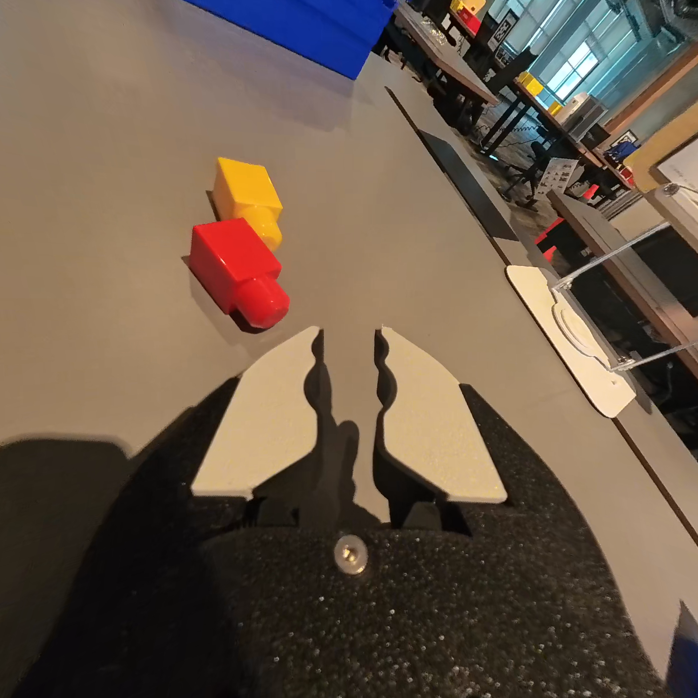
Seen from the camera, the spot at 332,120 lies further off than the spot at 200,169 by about 154 millimetres.
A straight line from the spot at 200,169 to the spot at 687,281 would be 3255 millimetres long.
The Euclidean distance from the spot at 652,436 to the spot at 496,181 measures 4402 millimetres.
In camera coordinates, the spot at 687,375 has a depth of 1178 millimetres.
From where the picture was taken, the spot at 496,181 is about 3815 millimetres away.
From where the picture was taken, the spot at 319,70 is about 426 millimetres away.
